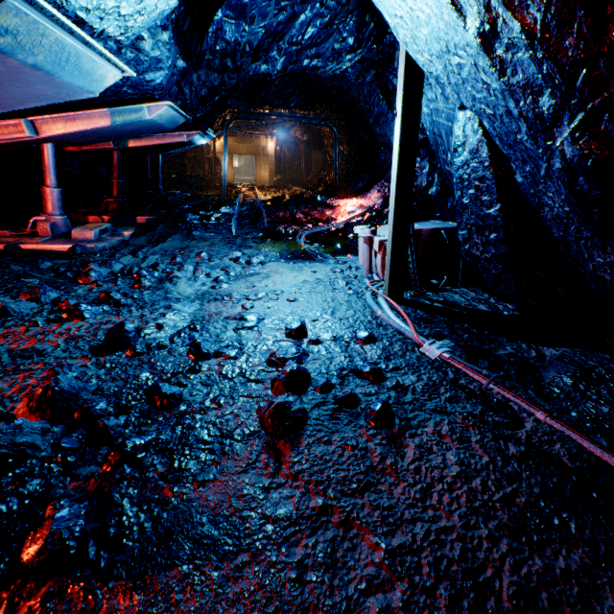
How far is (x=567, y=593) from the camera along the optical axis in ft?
3.84

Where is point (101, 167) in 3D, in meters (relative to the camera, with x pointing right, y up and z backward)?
(-7.50, 5.09, -11.19)

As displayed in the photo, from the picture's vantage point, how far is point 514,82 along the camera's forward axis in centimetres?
137

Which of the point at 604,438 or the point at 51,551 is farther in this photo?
the point at 604,438

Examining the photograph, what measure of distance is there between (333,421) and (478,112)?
7.50ft

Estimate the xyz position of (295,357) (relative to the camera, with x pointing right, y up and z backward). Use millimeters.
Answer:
(-96, -402, -2453)

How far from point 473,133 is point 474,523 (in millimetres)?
3141

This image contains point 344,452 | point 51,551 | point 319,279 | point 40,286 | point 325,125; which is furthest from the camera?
point 325,125

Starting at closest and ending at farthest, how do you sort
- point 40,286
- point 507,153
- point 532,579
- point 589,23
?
point 589,23 < point 532,579 < point 507,153 < point 40,286

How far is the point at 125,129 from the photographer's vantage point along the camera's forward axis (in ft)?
16.1

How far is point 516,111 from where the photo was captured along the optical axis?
1487 mm

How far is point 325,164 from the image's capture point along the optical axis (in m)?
20.5

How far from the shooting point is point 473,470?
5.37 ft

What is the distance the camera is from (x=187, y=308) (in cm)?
331

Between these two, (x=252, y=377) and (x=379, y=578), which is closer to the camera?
(x=379, y=578)

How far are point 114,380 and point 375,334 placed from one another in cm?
214

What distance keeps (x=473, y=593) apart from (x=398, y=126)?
3348 mm

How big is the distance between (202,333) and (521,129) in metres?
2.66

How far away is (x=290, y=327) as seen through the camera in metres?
2.82

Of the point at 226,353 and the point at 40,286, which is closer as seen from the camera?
the point at 226,353

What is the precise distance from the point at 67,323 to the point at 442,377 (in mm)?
3156

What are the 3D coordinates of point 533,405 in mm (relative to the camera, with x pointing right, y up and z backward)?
(1524, -661, -2062)

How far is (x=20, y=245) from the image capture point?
15.9 feet
